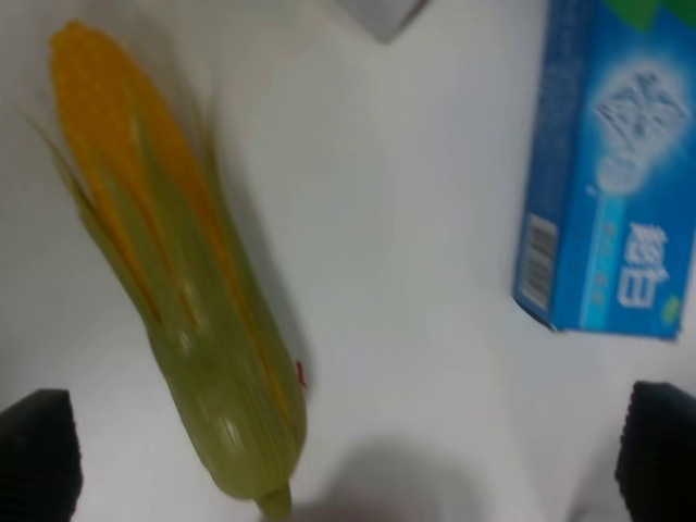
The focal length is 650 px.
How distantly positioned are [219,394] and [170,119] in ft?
0.334

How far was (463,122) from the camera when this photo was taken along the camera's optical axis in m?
0.277

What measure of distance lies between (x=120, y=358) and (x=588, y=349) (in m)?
0.215

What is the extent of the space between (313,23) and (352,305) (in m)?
0.118

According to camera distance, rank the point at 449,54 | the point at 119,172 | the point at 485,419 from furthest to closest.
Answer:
1. the point at 485,419
2. the point at 449,54
3. the point at 119,172

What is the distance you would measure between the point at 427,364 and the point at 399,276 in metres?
0.045

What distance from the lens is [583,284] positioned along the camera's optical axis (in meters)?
0.258

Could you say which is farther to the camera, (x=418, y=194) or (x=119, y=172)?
(x=418, y=194)

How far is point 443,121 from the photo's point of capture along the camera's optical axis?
276mm

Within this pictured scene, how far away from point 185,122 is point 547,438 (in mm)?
225

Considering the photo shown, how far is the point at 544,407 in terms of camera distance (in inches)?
12.57

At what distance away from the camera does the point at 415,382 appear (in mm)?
305

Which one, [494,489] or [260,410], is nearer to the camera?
[260,410]

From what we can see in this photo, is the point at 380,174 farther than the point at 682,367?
No

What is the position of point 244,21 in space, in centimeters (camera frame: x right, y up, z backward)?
(-3.9, 9.5, -25.7)

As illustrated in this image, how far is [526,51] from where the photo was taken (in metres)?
0.274

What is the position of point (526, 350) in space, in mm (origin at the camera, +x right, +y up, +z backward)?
(85, -40, -310)

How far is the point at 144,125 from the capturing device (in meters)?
0.220

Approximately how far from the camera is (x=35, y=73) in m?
0.251

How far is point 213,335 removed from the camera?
0.785 feet

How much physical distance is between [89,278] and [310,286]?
9.1cm

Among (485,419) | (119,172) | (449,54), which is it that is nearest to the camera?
(119,172)

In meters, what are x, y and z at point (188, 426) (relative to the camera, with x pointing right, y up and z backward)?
(-0.061, -0.063, -0.256)
